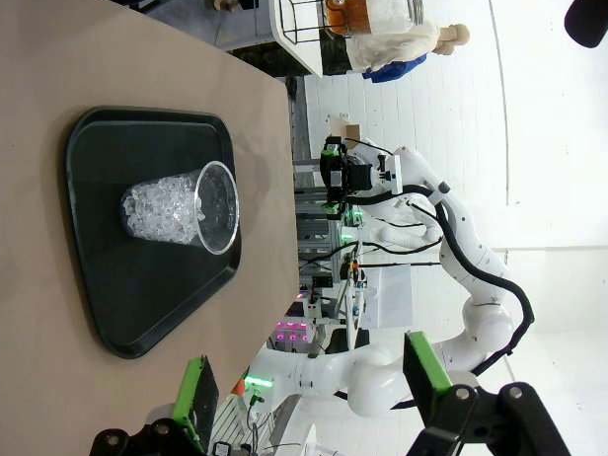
Depth of the point at column 280, row 436 from the viewer? around 279 cm
The point at column 570, row 290 is less than 600 cm from camera, true? Reply YES or NO. YES
Give me the range from the camera to the point at column 254, row 284. around 71 cm
Depth ordering question: the point at column 253, row 288 in front of the point at column 188, row 52 relative to the camera? Reply YES or NO. NO
What's the z-distance of the point at column 583, row 225 from the camera? around 301 cm
What's the distance from my viewpoint to the point at column 384, row 303? around 251 cm
Taking depth into account, what's the distance between the point at column 280, row 436 and the point at column 254, row 284? around 272 cm
